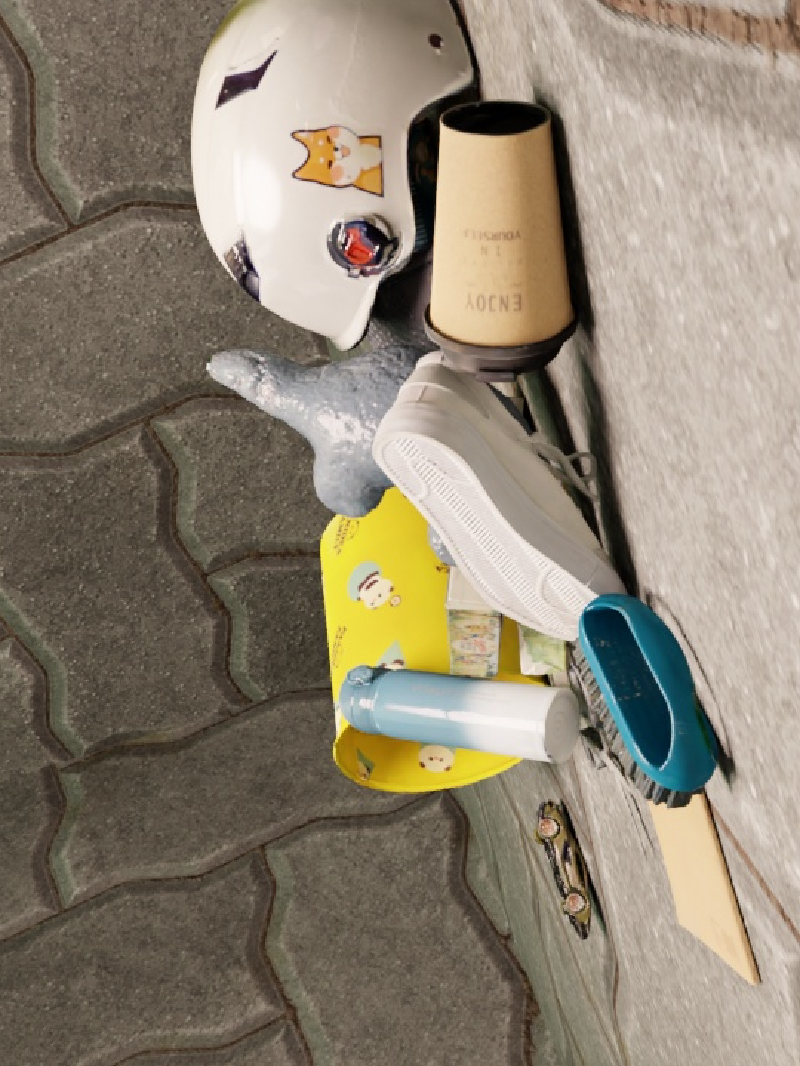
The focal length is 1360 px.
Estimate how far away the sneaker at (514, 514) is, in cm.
87.6
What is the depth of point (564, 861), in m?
1.514
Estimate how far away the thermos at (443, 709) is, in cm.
118.2
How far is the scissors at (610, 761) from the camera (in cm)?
113.6
